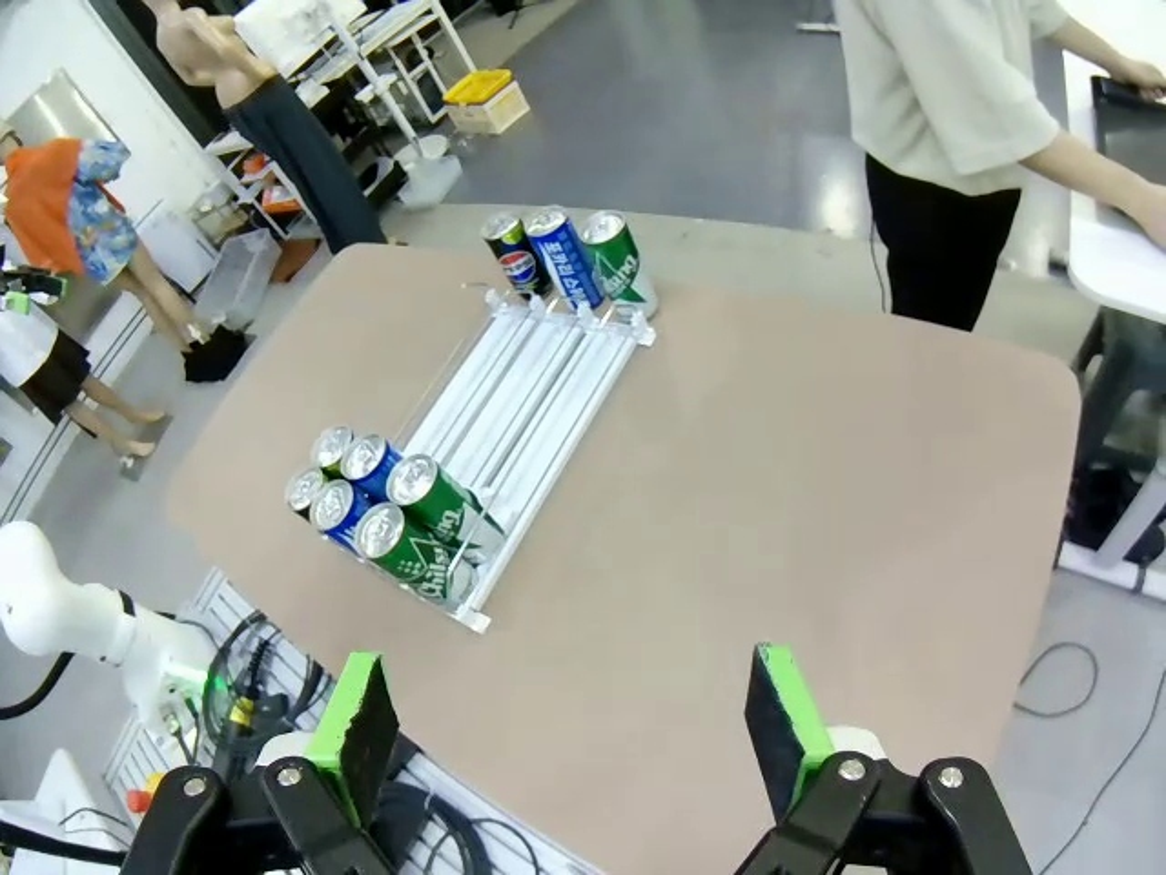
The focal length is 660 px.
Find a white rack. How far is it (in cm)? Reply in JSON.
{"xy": [512, 414], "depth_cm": 75.3}
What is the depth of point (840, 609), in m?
0.510
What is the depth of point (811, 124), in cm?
228.4
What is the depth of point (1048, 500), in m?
0.480
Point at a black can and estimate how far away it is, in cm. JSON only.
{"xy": [503, 232], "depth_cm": 76.5}
